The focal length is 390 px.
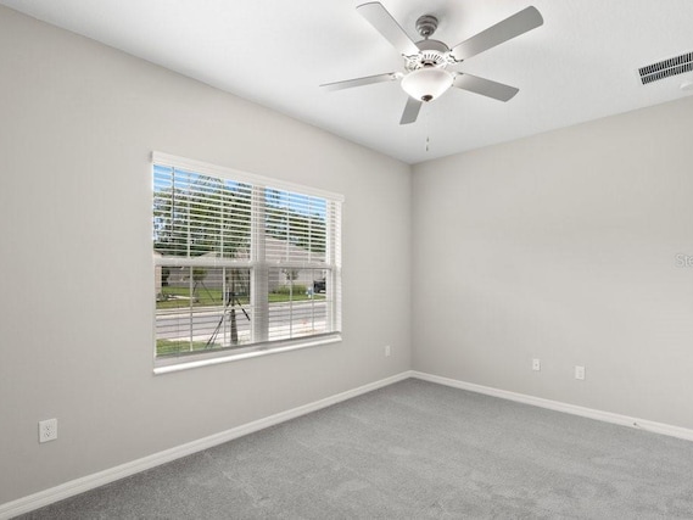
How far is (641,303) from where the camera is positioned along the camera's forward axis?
3265mm

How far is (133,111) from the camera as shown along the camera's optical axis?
263 centimetres

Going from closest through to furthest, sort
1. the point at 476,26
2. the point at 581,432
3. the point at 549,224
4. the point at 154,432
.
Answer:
the point at 476,26, the point at 154,432, the point at 581,432, the point at 549,224

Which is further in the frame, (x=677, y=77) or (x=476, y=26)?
(x=677, y=77)

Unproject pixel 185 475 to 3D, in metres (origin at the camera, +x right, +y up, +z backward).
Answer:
(-1.02, -1.37, -2.54)

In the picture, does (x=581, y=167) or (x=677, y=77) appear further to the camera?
(x=581, y=167)

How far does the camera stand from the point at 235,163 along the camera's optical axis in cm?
317

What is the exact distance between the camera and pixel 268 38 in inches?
94.5

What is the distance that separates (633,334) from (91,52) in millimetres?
4525

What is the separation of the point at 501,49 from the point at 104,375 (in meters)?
3.21

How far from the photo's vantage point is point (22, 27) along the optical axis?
2.23 meters

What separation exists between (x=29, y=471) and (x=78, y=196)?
156 centimetres

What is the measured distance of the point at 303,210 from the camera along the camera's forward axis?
147 inches

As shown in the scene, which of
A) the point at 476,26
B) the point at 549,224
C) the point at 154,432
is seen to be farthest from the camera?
the point at 549,224

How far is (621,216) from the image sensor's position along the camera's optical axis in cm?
337

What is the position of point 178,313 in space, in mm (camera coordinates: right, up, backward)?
(-1204, -385, -2864)

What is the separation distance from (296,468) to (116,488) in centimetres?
107

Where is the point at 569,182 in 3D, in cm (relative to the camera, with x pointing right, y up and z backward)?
(212, 74, -368)

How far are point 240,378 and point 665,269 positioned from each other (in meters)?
3.57

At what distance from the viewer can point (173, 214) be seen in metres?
2.84

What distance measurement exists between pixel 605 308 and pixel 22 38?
15.0 ft

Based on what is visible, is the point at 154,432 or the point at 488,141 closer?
the point at 154,432

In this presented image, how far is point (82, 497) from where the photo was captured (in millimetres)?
2305
